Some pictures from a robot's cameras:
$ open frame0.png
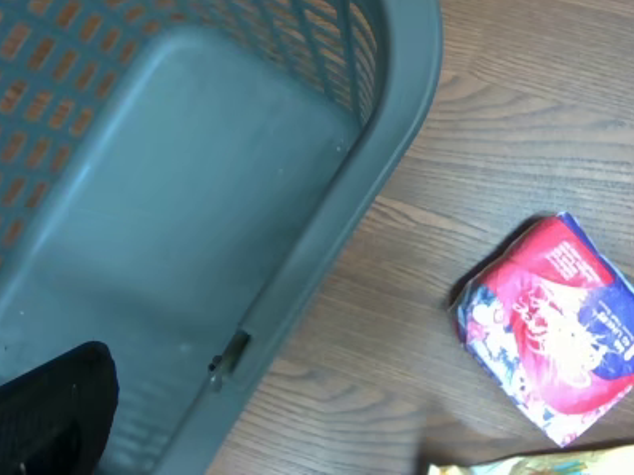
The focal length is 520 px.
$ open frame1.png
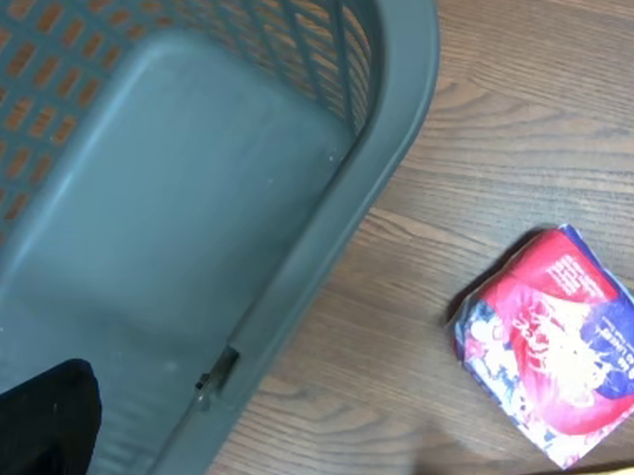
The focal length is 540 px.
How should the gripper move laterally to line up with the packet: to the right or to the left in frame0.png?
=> right
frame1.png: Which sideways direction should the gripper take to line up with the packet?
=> right
